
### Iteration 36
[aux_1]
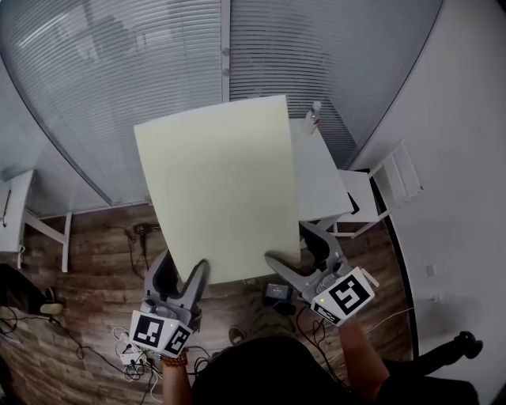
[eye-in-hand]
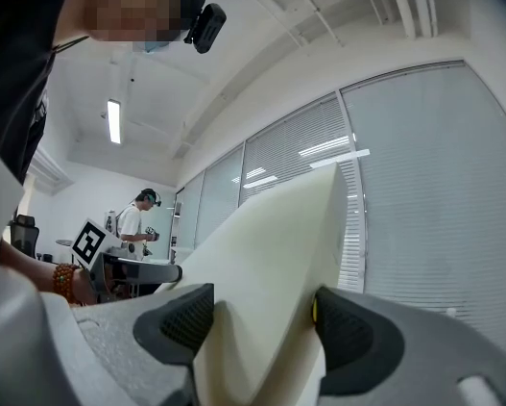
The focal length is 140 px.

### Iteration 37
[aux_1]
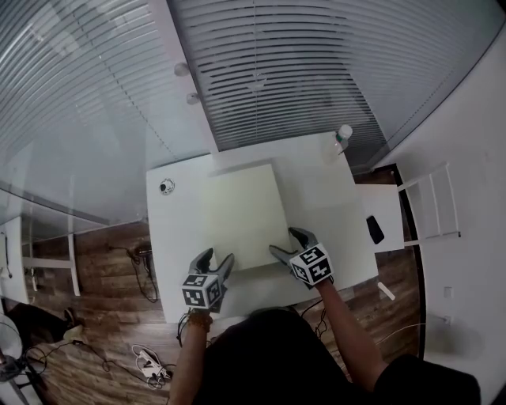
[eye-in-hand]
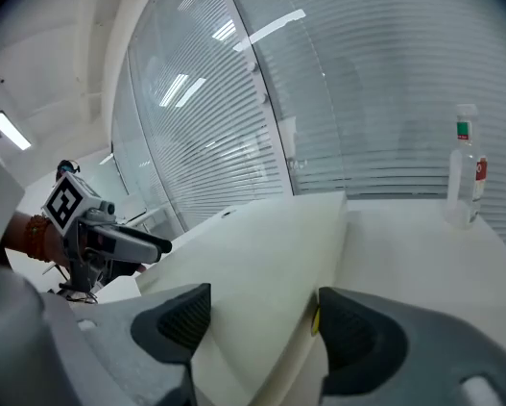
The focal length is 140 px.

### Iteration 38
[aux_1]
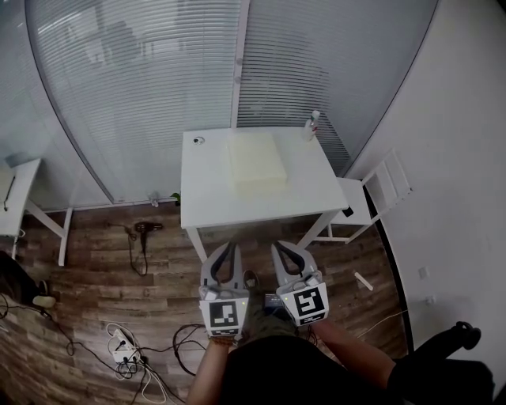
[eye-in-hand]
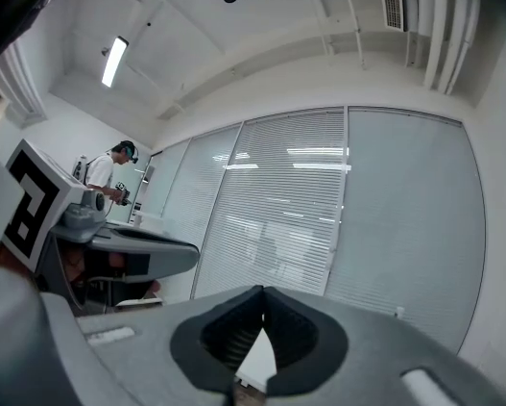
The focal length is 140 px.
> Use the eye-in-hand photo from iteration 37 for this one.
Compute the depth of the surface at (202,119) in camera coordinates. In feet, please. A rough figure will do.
From where the picture was taken, the surface at (202,119) is about 2 feet away.
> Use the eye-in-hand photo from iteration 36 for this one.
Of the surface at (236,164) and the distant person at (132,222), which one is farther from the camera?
Measured from the camera, the farther of the distant person at (132,222) and the surface at (236,164) is the surface at (236,164).
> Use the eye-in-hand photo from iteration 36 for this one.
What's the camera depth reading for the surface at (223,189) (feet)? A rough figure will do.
Relative to the camera, the surface at (223,189) sits at a depth of 6 feet.
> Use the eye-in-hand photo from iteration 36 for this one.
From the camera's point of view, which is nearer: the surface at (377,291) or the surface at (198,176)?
Between the surface at (377,291) and the surface at (198,176), the one more in the foreground is the surface at (377,291).
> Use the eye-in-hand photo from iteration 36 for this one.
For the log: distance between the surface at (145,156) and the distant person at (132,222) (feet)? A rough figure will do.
The actual distance between the surface at (145,156) and the distant person at (132,222) is close to 12 feet.
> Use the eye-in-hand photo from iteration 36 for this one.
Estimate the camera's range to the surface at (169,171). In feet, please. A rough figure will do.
The distance from the camera to the surface at (169,171) comes out to 14 feet.
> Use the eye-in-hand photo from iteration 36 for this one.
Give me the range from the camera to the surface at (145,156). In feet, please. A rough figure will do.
The surface at (145,156) appears at a camera distance of 12 feet.
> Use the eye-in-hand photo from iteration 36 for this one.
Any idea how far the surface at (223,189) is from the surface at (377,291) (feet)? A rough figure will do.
Between the surface at (223,189) and the surface at (377,291), the distance is 6 feet.
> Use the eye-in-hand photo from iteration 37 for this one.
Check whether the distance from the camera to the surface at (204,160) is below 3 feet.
yes
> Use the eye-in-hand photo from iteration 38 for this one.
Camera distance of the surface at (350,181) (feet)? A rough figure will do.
From where the picture was taken, the surface at (350,181) is about 3 feet away.
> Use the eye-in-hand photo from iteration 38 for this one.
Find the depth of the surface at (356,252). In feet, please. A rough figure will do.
The surface at (356,252) is at a depth of 2 feet.
